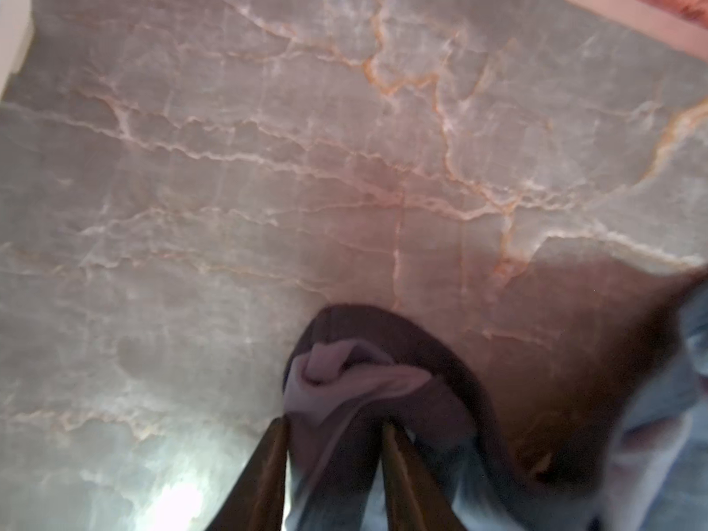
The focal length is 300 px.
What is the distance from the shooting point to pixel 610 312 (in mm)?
109

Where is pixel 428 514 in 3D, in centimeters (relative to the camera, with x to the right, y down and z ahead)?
(1.5, 4.7, 6.2)

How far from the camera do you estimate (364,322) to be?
99 mm

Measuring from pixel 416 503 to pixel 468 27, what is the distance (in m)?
0.13

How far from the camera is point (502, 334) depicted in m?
0.10

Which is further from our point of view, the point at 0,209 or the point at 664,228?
the point at 664,228

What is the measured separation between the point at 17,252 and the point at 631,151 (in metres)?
0.21

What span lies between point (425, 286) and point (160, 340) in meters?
0.09

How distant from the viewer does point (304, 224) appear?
0.10 m

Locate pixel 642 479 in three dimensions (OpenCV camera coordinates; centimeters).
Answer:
(9.0, 6.3, 10.0)

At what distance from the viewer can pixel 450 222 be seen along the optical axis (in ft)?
0.34

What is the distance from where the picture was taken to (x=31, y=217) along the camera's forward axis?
9.1 cm

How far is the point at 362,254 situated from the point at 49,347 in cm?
10.8

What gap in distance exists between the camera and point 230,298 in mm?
97

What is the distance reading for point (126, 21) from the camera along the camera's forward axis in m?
0.09
